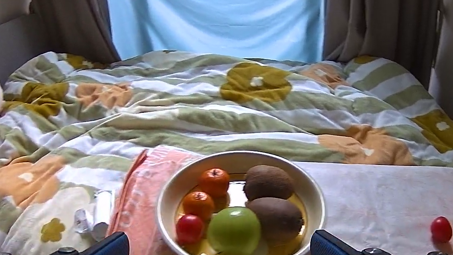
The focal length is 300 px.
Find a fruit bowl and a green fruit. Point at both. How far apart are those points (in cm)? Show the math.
Fruit bowl: at (236, 162), depth ≈ 42.1 cm
Green fruit: at (234, 231), depth ≈ 29.1 cm
Gap in the image plane ≈ 7.1 cm
Depth gap = 42.1 - 29.1 = 13.0 cm
Straight-line distance = sqrt(gap in the image plane^2 + depth gap^2) = sqrt(7.1^2 + 13.0^2) = 14.8 cm
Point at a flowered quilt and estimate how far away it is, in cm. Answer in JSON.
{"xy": [67, 137], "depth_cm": 90.2}
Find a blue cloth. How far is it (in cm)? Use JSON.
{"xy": [236, 3], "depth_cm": 138.7}
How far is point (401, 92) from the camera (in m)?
0.993
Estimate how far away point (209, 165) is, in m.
0.414
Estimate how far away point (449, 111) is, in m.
1.102
